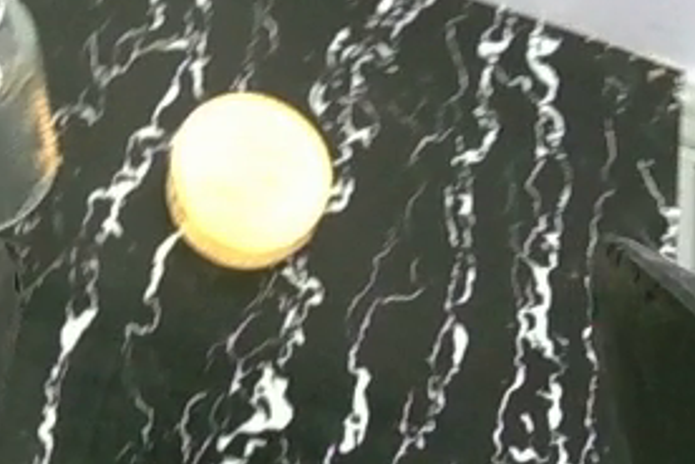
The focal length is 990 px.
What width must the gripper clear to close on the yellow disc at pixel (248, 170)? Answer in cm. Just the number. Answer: 10.1
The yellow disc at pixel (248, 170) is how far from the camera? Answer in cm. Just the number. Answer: 62.3
